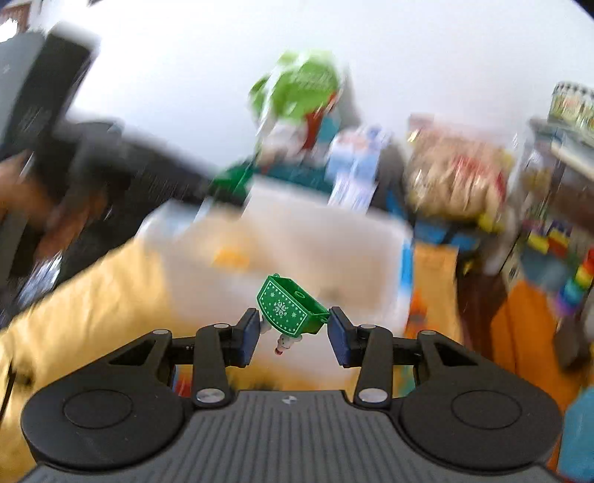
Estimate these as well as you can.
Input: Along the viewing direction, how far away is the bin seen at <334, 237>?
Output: The depth is 35.1 centimetres.
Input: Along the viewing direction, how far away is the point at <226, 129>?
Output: The depth is 77.2 centimetres.
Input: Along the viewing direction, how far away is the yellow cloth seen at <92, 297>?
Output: The depth is 31.7 centimetres.
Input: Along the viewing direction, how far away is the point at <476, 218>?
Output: The depth is 43.6 centimetres.
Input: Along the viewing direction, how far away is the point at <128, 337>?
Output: The depth is 28.6 centimetres.
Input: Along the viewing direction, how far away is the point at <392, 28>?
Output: The depth is 44.6 centimetres.
